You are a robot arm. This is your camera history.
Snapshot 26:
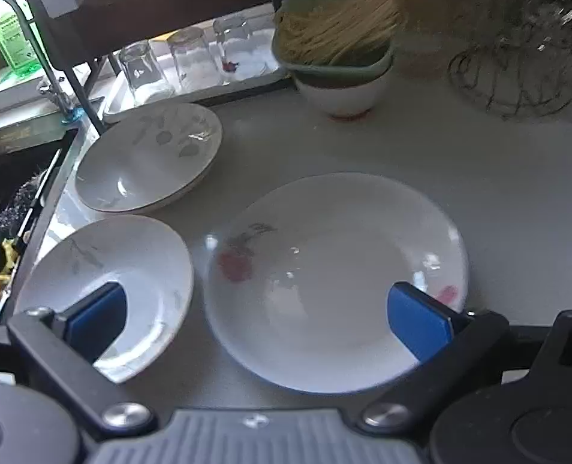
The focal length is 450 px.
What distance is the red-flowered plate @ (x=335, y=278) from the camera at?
358 mm.
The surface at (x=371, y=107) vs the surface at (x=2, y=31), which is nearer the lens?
The surface at (x=371, y=107).
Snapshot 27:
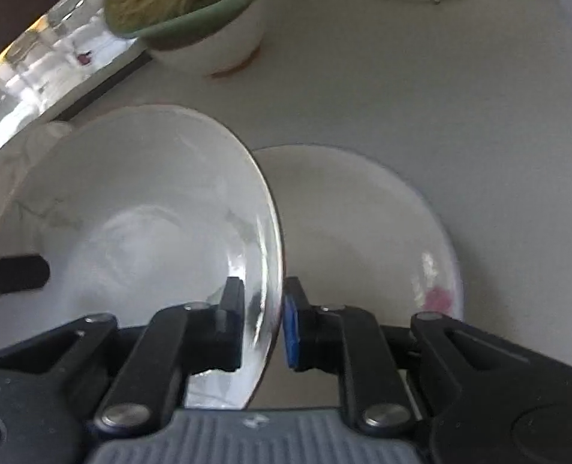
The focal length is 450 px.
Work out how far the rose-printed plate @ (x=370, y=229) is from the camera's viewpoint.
238 mm.
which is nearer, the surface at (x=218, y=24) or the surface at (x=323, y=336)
The surface at (x=323, y=336).
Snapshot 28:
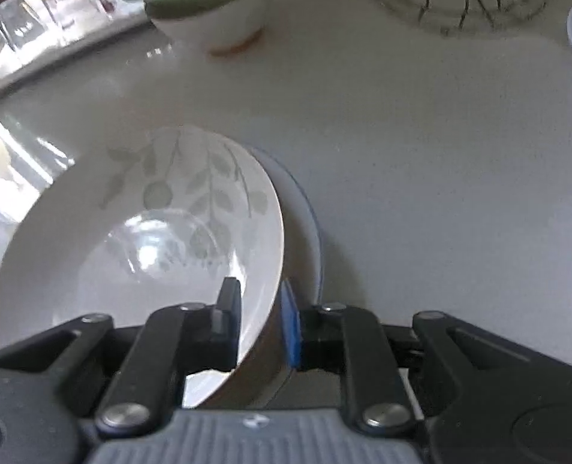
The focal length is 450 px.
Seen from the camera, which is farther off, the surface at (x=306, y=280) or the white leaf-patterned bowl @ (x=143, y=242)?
The white leaf-patterned bowl @ (x=143, y=242).
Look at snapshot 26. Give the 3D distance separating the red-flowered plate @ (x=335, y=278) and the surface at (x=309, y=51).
240 mm.
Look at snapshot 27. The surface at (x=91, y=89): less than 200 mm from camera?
Nope.
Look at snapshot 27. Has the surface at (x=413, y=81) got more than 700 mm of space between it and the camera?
Nope.
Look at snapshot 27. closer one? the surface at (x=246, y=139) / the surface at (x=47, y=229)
The surface at (x=47, y=229).
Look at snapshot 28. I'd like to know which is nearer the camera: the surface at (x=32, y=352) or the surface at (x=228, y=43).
The surface at (x=32, y=352).
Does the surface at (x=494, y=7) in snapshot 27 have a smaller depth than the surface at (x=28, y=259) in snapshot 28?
Nope.
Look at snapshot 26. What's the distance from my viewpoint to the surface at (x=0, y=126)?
678 mm.
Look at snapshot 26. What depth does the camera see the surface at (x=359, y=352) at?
315 mm.
